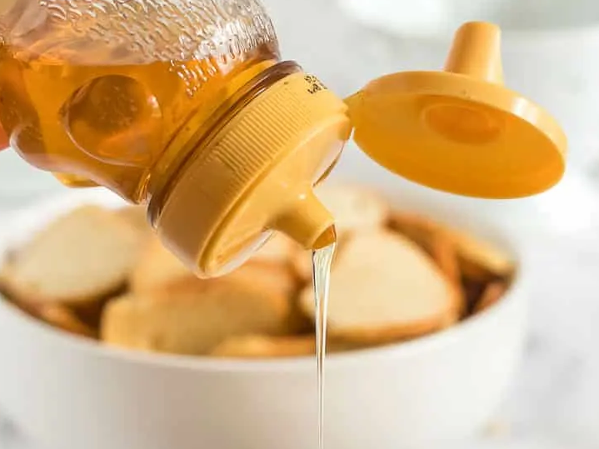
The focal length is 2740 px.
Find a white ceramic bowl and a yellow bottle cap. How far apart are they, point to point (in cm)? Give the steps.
White ceramic bowl: pixel (241, 401), depth ≈ 66.9 cm
Yellow bottle cap: pixel (461, 125), depth ≈ 52.8 cm
Gap across the image ≈ 7.9 cm
Depth gap = 66.9 - 52.8 = 14.1 cm
Straight-line distance = √(gap across the image² + depth gap²) = √(7.9² + 14.1²) = 16.2 cm
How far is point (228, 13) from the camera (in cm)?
52.8
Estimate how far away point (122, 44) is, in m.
0.526
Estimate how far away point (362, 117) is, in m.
0.526
